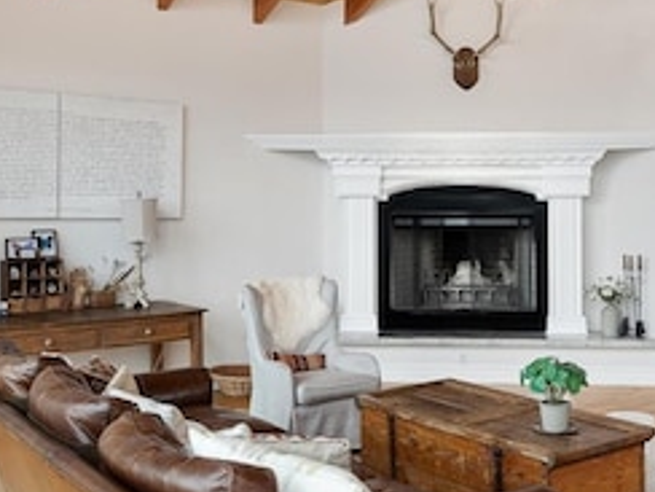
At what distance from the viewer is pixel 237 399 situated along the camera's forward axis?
6556 mm

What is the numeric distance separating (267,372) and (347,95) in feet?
10.4

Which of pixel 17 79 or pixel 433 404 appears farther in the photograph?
pixel 17 79

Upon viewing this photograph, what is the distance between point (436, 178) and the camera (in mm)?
7131

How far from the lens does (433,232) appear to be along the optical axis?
24.5ft

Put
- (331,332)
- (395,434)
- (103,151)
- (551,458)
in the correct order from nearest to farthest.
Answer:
(551,458) < (395,434) < (331,332) < (103,151)

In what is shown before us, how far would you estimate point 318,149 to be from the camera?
286 inches

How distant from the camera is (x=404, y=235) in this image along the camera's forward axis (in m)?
7.43

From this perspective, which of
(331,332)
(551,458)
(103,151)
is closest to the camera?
(551,458)

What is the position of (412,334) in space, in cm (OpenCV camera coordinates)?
(70, 70, 708)

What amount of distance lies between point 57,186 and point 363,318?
2.48 metres

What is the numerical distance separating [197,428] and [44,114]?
422 centimetres

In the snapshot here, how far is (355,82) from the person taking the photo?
748 cm

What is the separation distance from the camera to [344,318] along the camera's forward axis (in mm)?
7326

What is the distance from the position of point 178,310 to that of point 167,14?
2.29m

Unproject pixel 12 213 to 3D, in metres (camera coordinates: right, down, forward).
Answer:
(-2.04, -0.23, 6.30)

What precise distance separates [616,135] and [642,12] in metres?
1.00

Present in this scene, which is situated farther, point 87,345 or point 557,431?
point 87,345

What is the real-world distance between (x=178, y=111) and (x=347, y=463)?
460cm

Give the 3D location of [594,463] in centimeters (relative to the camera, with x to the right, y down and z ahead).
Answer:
(104, 85, 337)

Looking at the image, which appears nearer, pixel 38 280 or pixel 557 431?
pixel 557 431

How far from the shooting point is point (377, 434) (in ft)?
14.0

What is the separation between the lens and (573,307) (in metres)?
6.82
